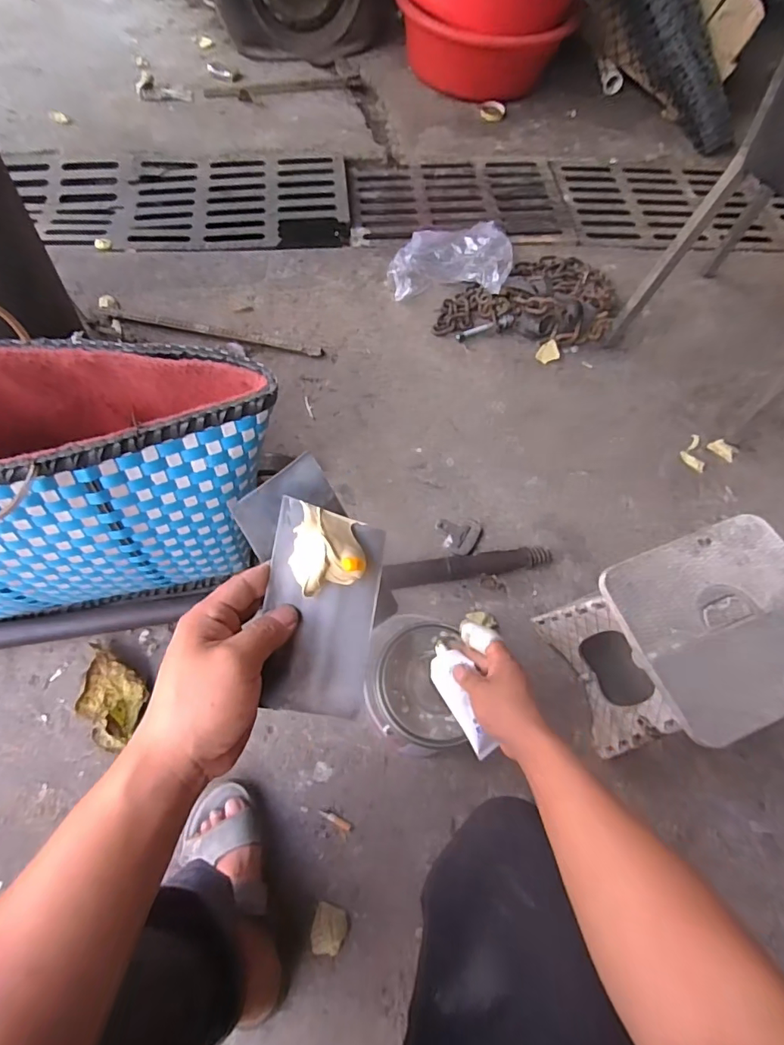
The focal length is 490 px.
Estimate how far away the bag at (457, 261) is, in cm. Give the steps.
Edges: (388, 267), (513, 256)
True size ≈ 30.2 cm
Size in the image = sqrt((513 - 388)^2 + (267 - 256)^2) = 125 px
Depth = focal length * true size / size in the image = 490 * 30.2 / 125 = 118.4 cm
